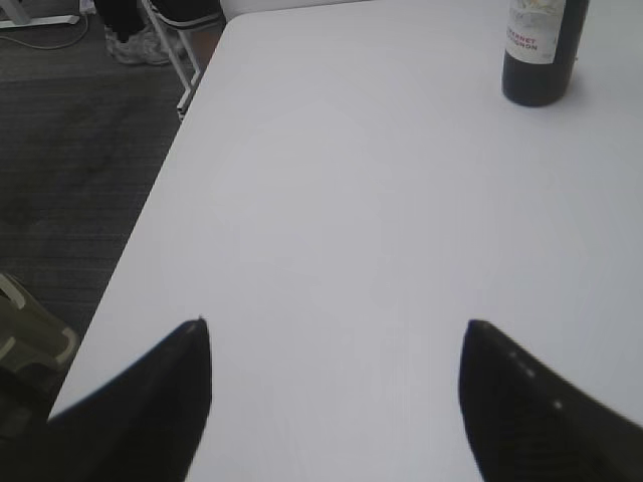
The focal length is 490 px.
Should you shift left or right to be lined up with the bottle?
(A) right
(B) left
A
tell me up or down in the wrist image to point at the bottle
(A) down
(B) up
B
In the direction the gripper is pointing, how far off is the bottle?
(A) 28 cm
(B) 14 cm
A
